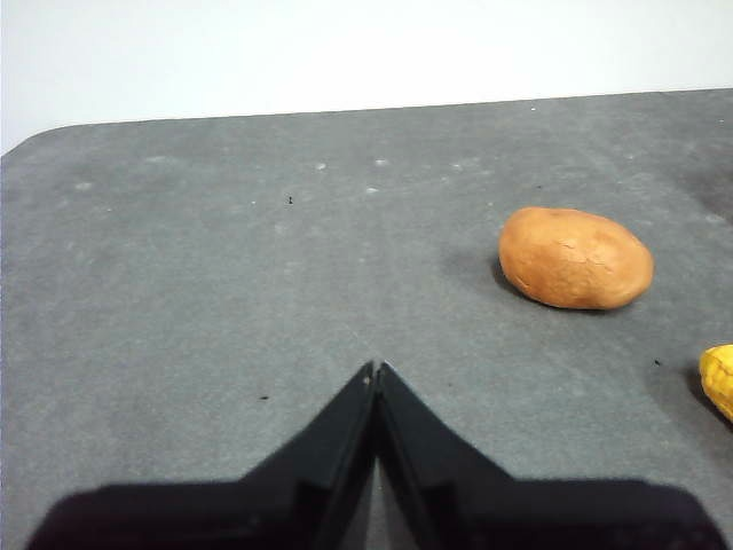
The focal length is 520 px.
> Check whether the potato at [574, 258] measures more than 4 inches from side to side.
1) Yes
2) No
2
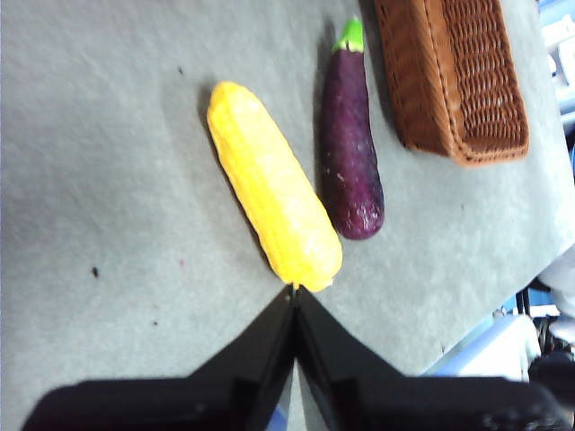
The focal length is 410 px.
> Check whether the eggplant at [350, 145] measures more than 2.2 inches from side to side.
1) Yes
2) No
2
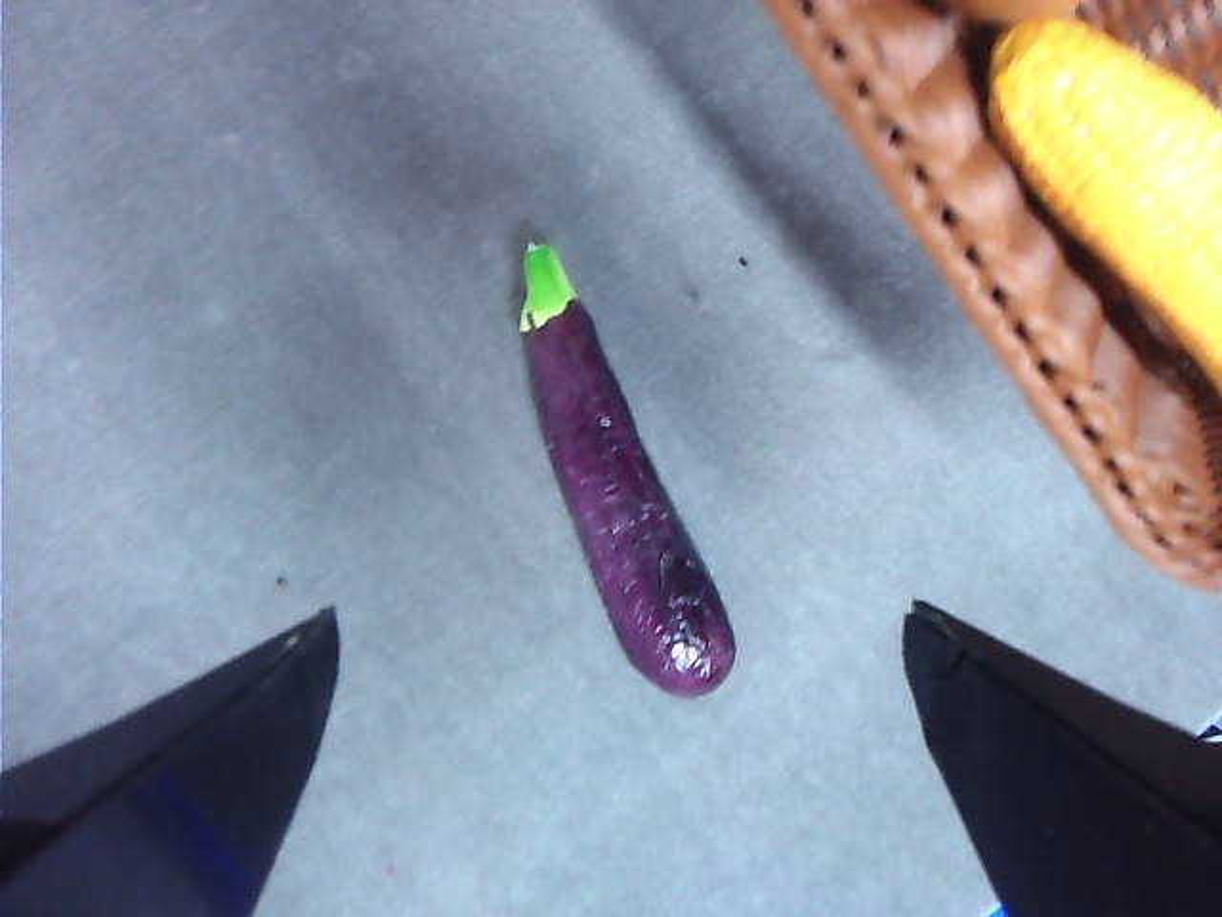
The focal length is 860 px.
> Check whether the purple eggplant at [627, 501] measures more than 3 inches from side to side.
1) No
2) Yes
1
